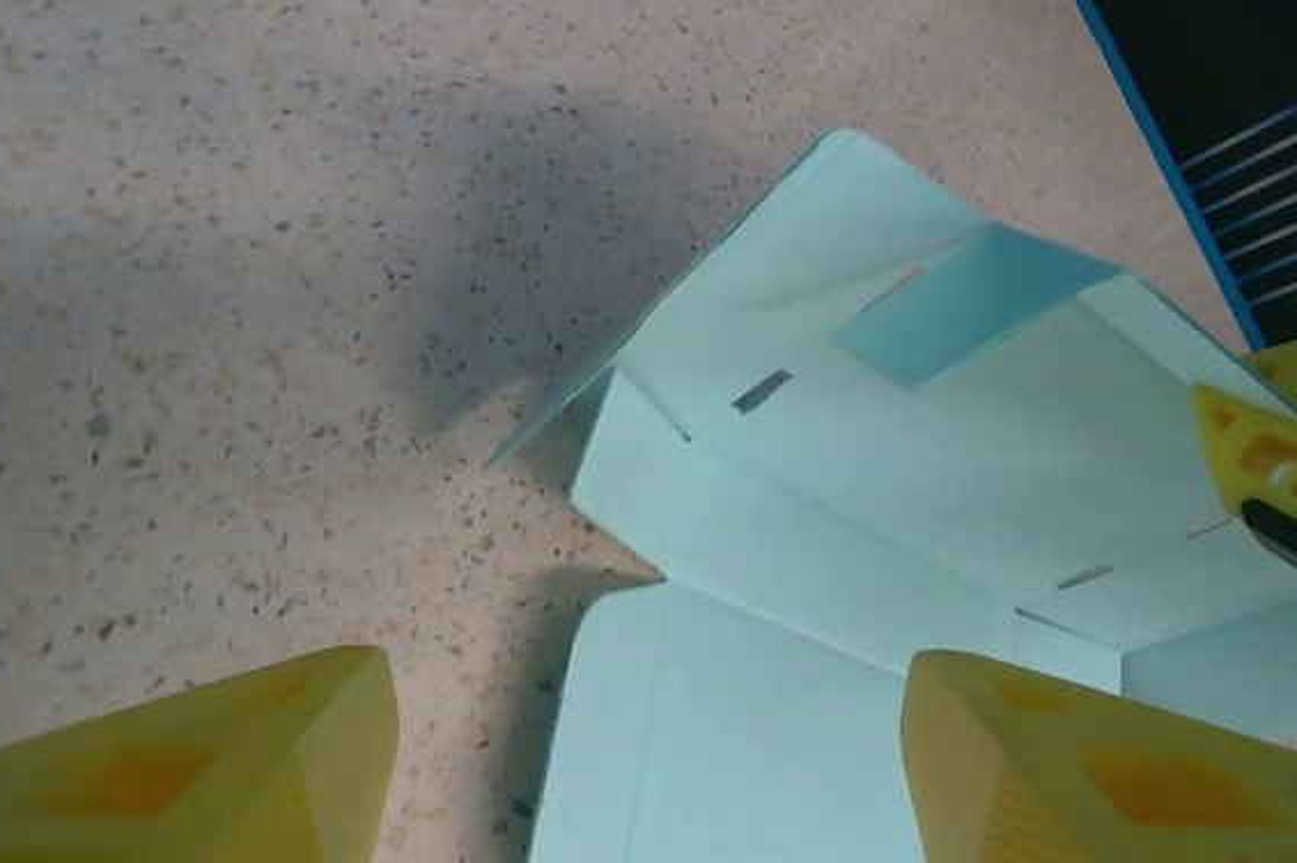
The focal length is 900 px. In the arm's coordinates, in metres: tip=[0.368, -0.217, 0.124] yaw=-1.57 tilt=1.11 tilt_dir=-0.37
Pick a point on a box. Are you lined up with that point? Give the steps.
Box: pixel (866, 508)
Spot straight below the gripper: (311, 768)
Offset right in the image: about 0.150 m
Offset up in the image: about 0.082 m
Image right, in the arm's axes = (cos(yaw), sin(yaw)) = (cos(-1.57), sin(-1.57)) = (0.001, -1.000)
Image up, in the arm's axes = (-sin(yaw), cos(yaw)) = (1.000, 0.001)
Move = offset right * image right + offset up * image up = 0.150 * (0.001, -1.000) + 0.082 * (1.000, 0.001) = (0.082, -0.150) m
Goal = tip + move = (0.368, -0.217) + (0.082, -0.150) = (0.450, -0.367) m
Length of the move = sqrt(0.082^2 + (-0.150)^2) = 0.171 m
Lined up (within 0.02 m)? 0.171 >= 0.02, so no
